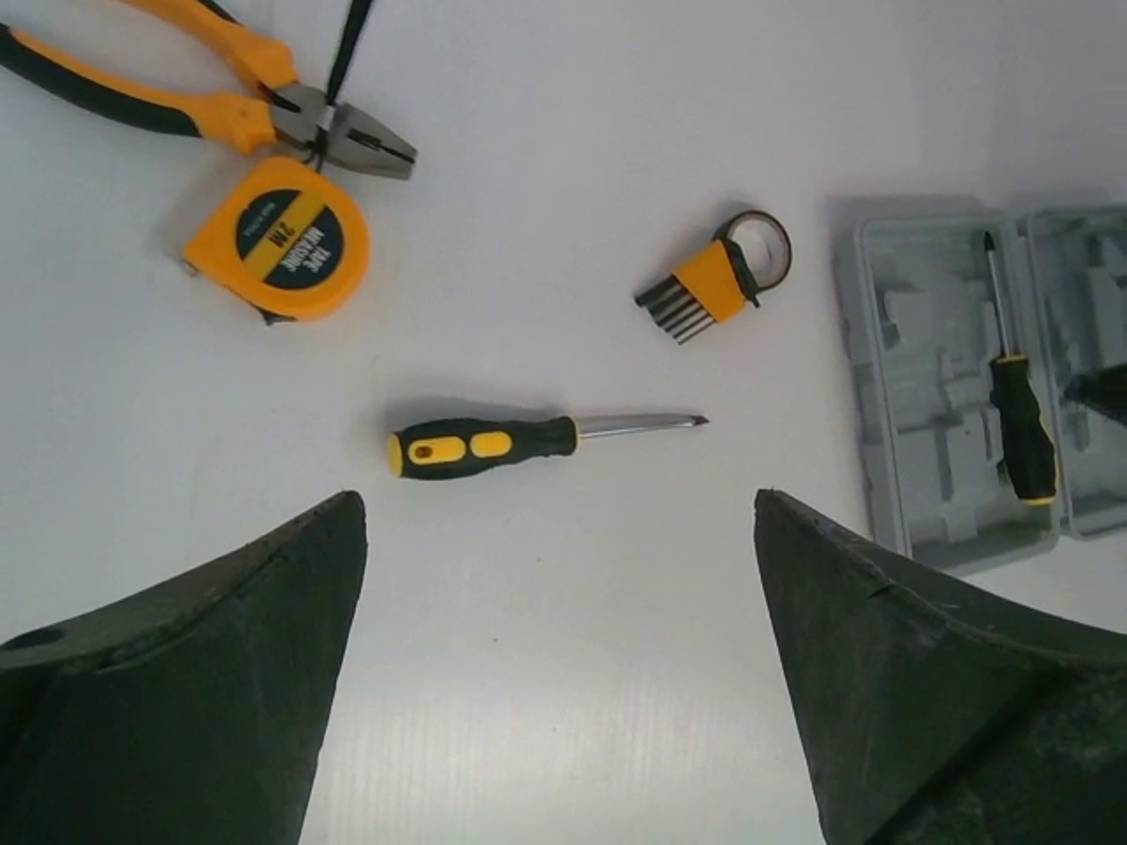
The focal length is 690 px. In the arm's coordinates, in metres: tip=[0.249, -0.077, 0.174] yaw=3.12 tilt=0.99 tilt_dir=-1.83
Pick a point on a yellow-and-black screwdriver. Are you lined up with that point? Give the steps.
Yellow-and-black screwdriver: pixel (441, 449)
Spot straight below the gripper: (443, 494)
Offset right in the image ~ -0.004 m
Offset up in the image ~ 0.018 m
Image right, in the arm's axes = (cos(yaw), sin(yaw)) = (cos(3.12), sin(3.12)) = (-1.000, 0.022)
Image up, in the arm's axes = (-sin(yaw), cos(yaw)) = (-0.022, -1.000)
Move = offset right * image right + offset up * image up = -0.004 * (-1.000, 0.022) + 0.018 * (-0.022, -1.000) = (0.004, -0.018) m
New position = tip + move = (0.249, -0.077) + (0.004, -0.018) = (0.253, -0.095) m
Length of the move = sqrt(0.004**2 + (-0.018)**2) = 0.018 m
Lined up (within 0.02 m)? 0.018 < 0.02, so yes
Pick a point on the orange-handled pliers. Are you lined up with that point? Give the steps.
Orange-handled pliers: pixel (284, 113)
Spot straight below the gripper: (443, 494)
Offset right in the image ~ -0.067 m
Offset up in the image ~ 0.154 m
Image right, in the arm's axes = (cos(yaw), sin(yaw)) = (cos(3.12), sin(3.12)) = (-1.000, 0.022)
Image up, in the arm's axes = (-sin(yaw), cos(yaw)) = (-0.022, -1.000)
Move = offset right * image right + offset up * image up = -0.067 * (-1.000, 0.022) + 0.154 * (-0.022, -1.000) = (0.064, -0.155) m
New position = tip + move = (0.249, -0.077) + (0.064, -0.155) = (0.313, -0.232) m
Length of the move = sqrt(0.064**2 + (-0.155)**2) = 0.168 m
Lined up (within 0.02 m)? 0.168 >= 0.02, so no
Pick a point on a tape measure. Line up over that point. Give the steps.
Tape measure: pixel (284, 245)
Spot straight below the gripper: (443, 494)
Offset right in the image ~ -0.066 m
Offset up in the image ~ 0.099 m
Image right, in the arm's axes = (cos(yaw), sin(yaw)) = (cos(3.12), sin(3.12)) = (-1.000, 0.022)
Image up, in the arm's axes = (-sin(yaw), cos(yaw)) = (-0.022, -1.000)
Move = offset right * image right + offset up * image up = -0.066 * (-1.000, 0.022) + 0.099 * (-0.022, -1.000) = (0.064, -0.100) m
New position = tip + move = (0.249, -0.077) + (0.064, -0.100) = (0.313, -0.177) m
Length of the move = sqrt(0.064**2 + (-0.100)**2) = 0.119 m
Lined up before moving (within 0.02 m)? 0.119 >= 0.02, so no
